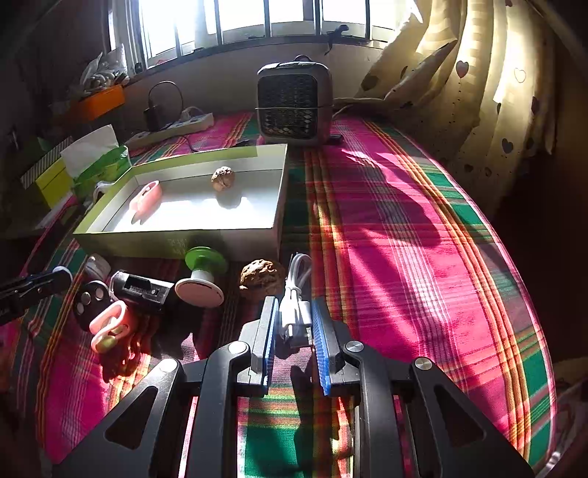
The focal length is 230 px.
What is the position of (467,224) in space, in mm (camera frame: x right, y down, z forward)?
(194, -25, 194)

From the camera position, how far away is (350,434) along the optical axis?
0.088 metres

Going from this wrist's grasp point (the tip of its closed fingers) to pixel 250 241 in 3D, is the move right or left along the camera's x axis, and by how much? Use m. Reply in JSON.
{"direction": "left", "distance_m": 0.030}

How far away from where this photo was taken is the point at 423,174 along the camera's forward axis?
265 millimetres

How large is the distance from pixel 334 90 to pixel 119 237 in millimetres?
621

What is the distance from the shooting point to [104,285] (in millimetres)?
143

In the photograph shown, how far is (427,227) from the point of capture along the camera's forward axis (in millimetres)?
193

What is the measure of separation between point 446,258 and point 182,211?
26.8cm

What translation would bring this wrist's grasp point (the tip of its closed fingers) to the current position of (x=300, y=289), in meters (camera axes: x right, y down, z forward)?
(0.004, -0.011, 0.003)

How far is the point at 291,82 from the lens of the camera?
24.7 cm

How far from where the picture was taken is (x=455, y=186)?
24.5 cm

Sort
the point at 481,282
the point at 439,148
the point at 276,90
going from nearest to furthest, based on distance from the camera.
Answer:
the point at 481,282, the point at 276,90, the point at 439,148

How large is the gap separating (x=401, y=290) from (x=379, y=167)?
0.187 metres

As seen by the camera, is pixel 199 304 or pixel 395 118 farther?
pixel 395 118

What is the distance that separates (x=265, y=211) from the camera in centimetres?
21.6

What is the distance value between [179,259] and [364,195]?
0.194m

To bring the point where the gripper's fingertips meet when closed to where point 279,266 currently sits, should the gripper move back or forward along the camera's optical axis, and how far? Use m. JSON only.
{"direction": "forward", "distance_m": 0.020}

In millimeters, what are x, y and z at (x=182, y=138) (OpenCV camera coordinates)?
(-244, -240, 421)

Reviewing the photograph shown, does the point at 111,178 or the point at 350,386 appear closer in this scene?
the point at 350,386

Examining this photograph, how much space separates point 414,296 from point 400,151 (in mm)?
270

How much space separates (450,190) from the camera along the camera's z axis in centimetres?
23.7

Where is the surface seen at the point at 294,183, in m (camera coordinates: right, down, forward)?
(0.003, -0.072, 0.251)

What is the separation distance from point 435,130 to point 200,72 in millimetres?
722

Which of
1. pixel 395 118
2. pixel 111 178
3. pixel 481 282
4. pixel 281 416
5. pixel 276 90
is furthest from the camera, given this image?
pixel 395 118

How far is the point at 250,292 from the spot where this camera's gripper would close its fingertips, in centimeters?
3.0

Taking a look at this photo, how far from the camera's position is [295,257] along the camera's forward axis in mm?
141
